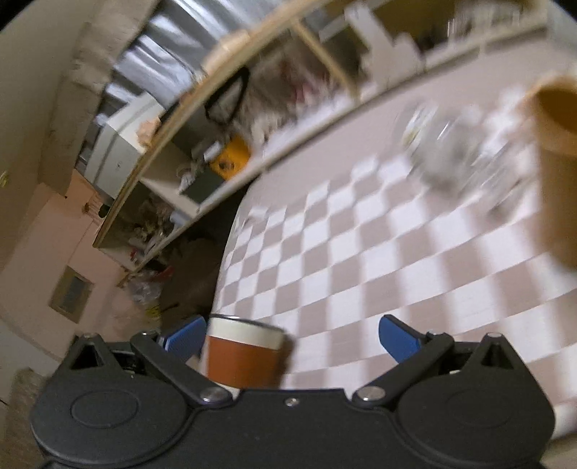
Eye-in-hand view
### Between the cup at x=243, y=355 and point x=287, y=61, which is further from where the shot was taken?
Point x=287, y=61

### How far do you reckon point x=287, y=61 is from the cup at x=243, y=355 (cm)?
67.0 centimeters

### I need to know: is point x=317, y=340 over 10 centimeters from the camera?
Yep

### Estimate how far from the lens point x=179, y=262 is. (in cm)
98.1 centimeters

